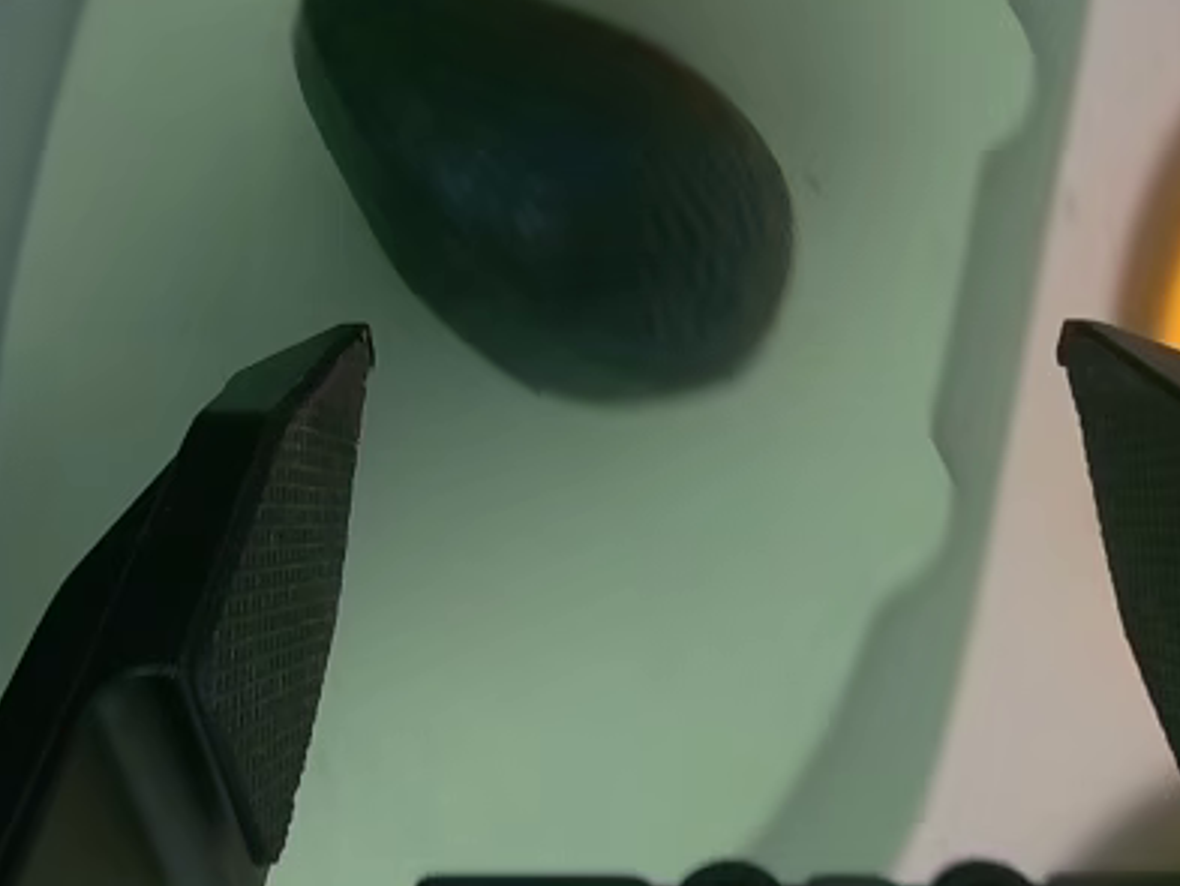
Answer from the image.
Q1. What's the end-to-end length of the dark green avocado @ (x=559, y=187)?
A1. 0.093 meters

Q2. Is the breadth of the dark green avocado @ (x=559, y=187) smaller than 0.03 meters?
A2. no

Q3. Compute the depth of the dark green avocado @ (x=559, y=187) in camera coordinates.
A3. 0.191 meters

